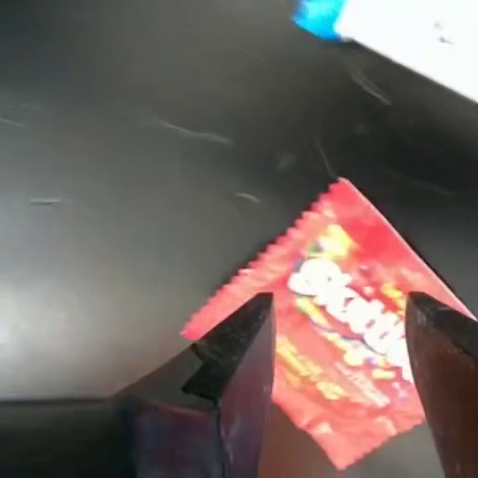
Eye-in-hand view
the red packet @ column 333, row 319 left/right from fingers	0.1 cm to the left
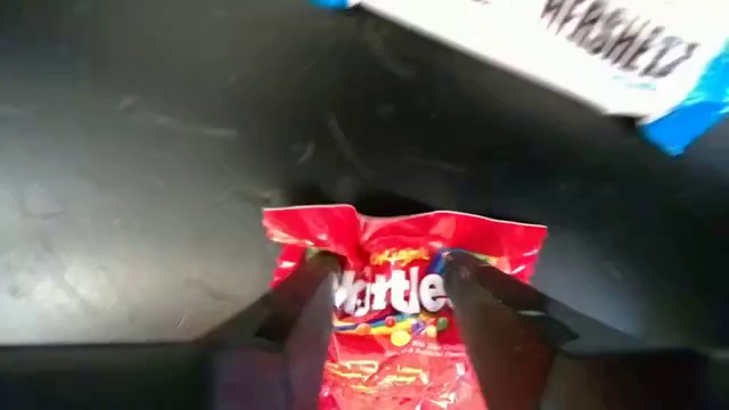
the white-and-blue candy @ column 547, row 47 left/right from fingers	2.5 cm to the right
